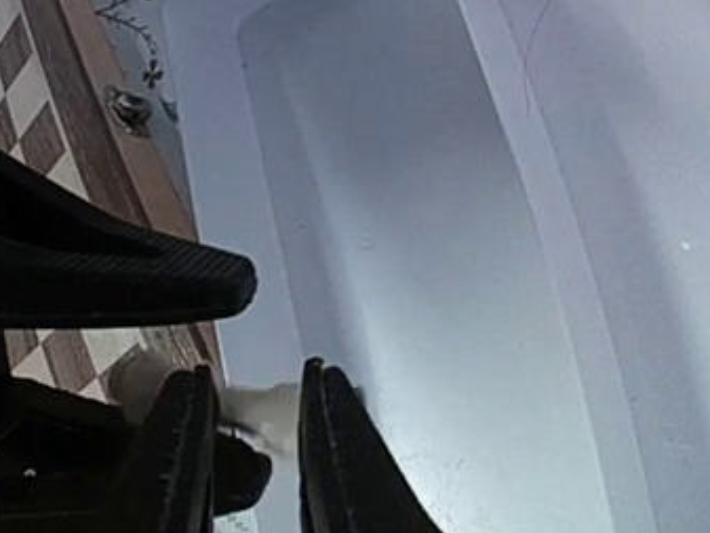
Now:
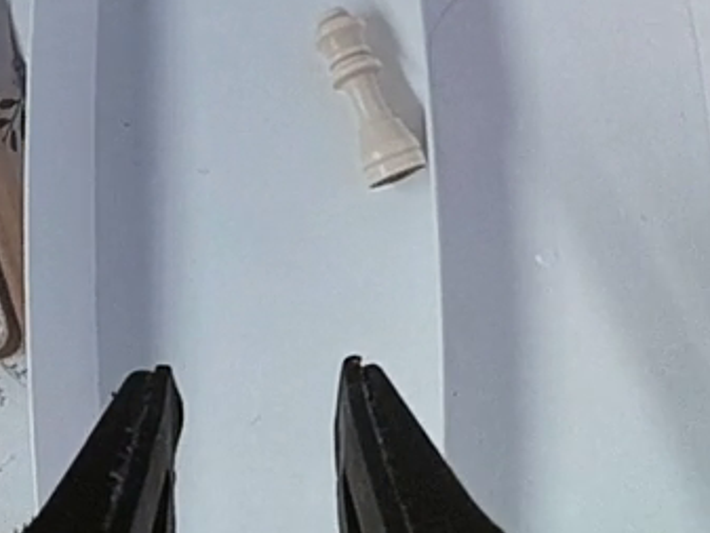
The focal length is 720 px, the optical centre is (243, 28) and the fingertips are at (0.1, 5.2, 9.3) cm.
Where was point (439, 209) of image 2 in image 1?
[579, 221]
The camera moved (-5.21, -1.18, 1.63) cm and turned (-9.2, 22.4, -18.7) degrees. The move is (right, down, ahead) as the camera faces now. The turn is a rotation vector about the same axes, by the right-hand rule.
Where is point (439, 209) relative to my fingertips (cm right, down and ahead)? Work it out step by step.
Same point in image 1: (579, 221)
Lens distortion: large, but it has little effect on this depth
Without the rotation = (579, 221) rotated by (9.2, -22.4, 18.7) degrees = (223, 135)
Parallax in x = 223 − 439 = -216 px
Pixels from centre = 223 − 243 = -20 px
Depth = (focal length × move right − pixels from centre × move ahead) / parallax = (720 × (-5.21) − (-20) × 1.63) / (-216) = (-3751.2 − (-32.6)) / (-216) = -3718.6 / (-216) = 17.2 cm
Right of the camera ≈ 4.9 cm
Down from the camera ≈ 4.5 cm
From the fingertips = (right, down, depth) − fingertips = (4.9, 4.5, 17.2) − (0.1, 5.2, 9.3) = (4.8, -0.7, 7.9) cm
Would closing now pinch that exact spot? no
